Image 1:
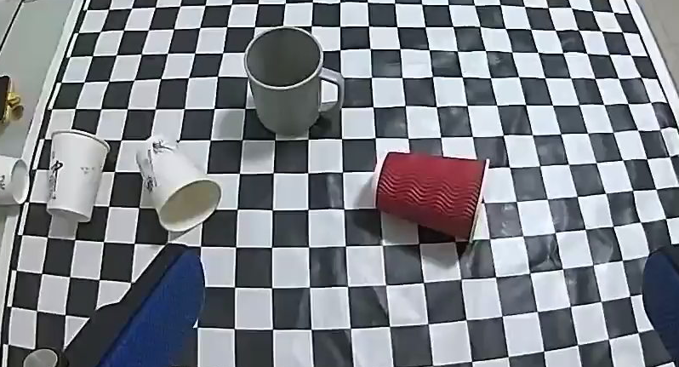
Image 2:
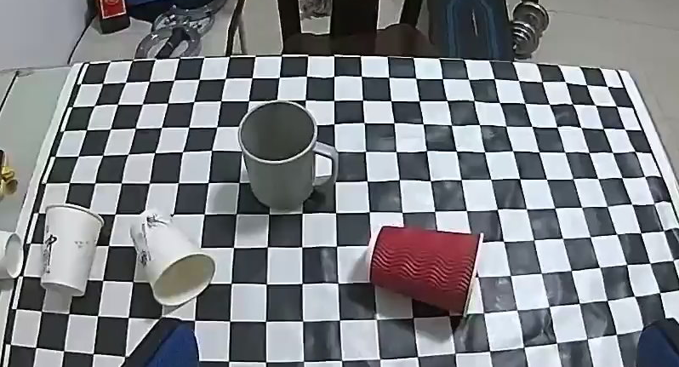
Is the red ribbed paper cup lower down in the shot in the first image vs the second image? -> No.
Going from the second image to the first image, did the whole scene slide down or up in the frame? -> Up.
